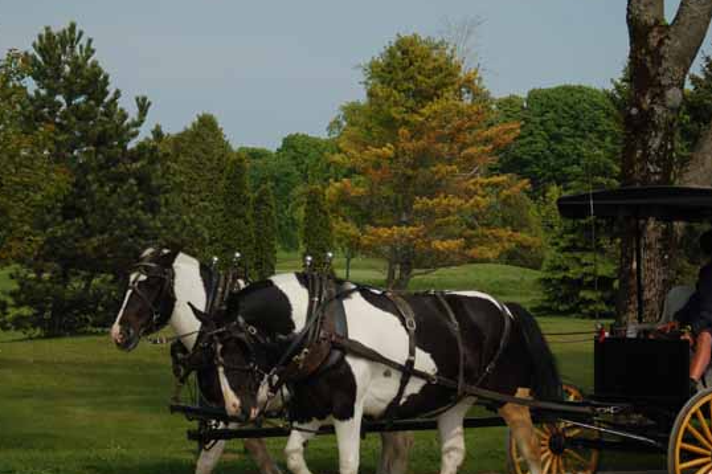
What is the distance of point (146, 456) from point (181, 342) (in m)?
2.84

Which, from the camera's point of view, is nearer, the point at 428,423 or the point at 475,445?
the point at 428,423

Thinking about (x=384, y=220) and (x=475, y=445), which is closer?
(x=475, y=445)

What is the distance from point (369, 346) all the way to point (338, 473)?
2868 mm

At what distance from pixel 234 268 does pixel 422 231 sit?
4220cm

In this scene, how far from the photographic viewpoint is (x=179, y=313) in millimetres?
9487

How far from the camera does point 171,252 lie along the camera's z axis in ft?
31.5

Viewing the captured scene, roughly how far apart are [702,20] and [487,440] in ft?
17.0

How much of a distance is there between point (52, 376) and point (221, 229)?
3023cm

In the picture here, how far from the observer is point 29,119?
124ft

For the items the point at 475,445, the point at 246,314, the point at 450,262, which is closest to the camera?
the point at 246,314

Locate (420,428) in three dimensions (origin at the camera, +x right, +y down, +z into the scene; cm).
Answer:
(49, 146, 963)

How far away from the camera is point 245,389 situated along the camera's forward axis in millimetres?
8403

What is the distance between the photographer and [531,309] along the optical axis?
53841 mm

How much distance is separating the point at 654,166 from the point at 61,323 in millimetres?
27733

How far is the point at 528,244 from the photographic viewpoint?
183ft

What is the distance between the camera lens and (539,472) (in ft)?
31.1

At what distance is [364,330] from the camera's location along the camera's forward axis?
886 cm

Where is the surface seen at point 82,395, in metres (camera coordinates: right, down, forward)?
(-4.34, 2.51, 19.87)

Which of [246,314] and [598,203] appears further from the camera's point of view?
[598,203]

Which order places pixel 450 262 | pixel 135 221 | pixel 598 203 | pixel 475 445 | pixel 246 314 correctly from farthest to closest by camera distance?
pixel 450 262, pixel 135 221, pixel 475 445, pixel 598 203, pixel 246 314

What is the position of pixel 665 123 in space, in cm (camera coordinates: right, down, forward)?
(336, -123, 1378)

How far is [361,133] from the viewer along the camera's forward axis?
56.0 meters
